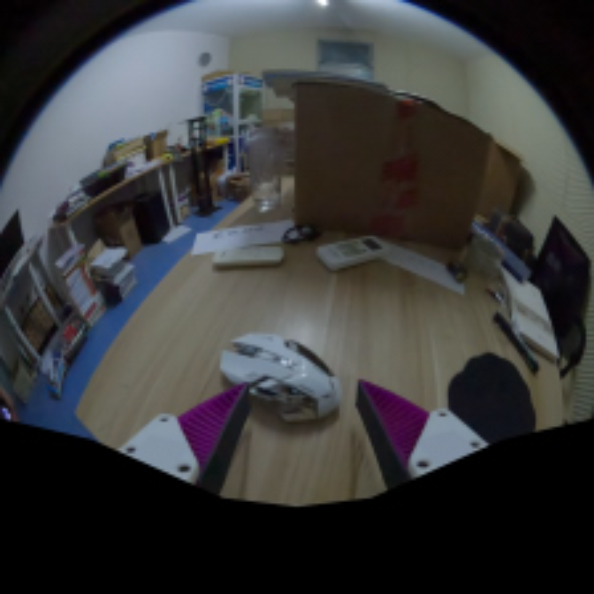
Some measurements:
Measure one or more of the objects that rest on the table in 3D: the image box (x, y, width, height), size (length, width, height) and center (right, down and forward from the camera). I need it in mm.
1. white computer mouse: [220, 334, 122, 88]; [123, 64, 40]; [-18, 75, 214] mm

